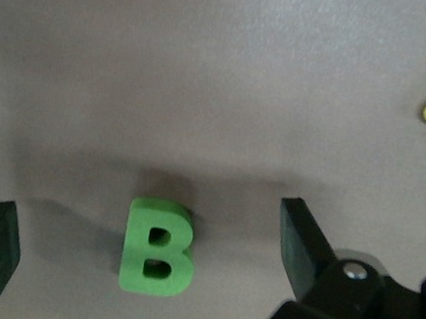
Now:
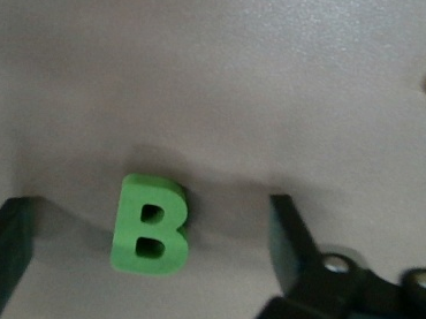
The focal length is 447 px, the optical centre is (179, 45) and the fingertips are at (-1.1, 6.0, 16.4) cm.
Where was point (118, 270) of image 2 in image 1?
[126, 289]
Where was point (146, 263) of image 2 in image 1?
[154, 283]
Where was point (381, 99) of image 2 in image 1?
[379, 126]
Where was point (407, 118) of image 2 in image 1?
[403, 144]
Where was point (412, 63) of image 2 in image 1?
[408, 92]
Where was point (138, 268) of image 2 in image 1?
[146, 288]
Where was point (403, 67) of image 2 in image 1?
[399, 96]
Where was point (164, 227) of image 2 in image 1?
[171, 249]
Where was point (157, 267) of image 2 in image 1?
[164, 287]
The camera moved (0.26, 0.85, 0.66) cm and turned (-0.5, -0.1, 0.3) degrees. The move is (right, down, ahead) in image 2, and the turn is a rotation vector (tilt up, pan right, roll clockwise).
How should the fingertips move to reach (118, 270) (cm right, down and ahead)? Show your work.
Match in image 1: (126, 289)
Lens distortion: small
With the camera's turn undone = (126, 289) rotated by (0.5, 0.1, -0.3) degrees = (128, 284)
Disparity in y = 284 - 270 = 14 px
Pixels from centre = 284 - 45 = 239 px
Depth = (focal length * move down - pixels from centre * move ahead) / disparity = (447 * 0.85 - 239 * 0.66) / 14 = (379.95 - 157.74) / 14 = 222.21 / 14 = 15.9 cm
Right of the camera = (x - centre x) * depth / focal length = (118 - 179) * 15.9 / 447 = -2.2 cm
Down from the camera = (y - centre y) * depth / focal length = (270 - 45) * 15.9 / 447 = 8.0 cm
From the fingertips = (right, down, depth) - fingertips = (-2.2, 8.0, 15.9) - (-1.1, 6.0, 16.4) = (-1.1, 2.0, -0.5) cm
Would closing now pinch that exact spot? no
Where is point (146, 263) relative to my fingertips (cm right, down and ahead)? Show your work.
Match in image 1: (154, 283)
Lens distortion: small
With the camera's turn undone = (154, 283) rotated by (0.5, 0.1, -0.3) degrees = (156, 278)
Disparity in y = 278 - 263 = 15 px
Pixels from centre = 278 - 45 = 233 px
Depth = (focal length * move down - pixels from centre * move ahead) / disparity = (447 * 0.85 - 233 * 0.66) / 15 = (379.95 - 153.78) / 15 = 226.17 / 15 = 15.1 cm
Right of the camera = (x - centre x) * depth / focal length = (146 - 179) * 15.1 / 447 = -1.1 cm
Down from the camera = (y - centre y) * depth / focal length = (263 - 45) * 15.1 / 447 = 7.4 cm
From the fingertips = (right, down, depth) - fingertips = (-1.1, 7.4, 15.1) - (-1.1, 6.0, 16.4) = (0.0, 1.4, -1.3) cm
Would closing now pinch that exact spot? maybe
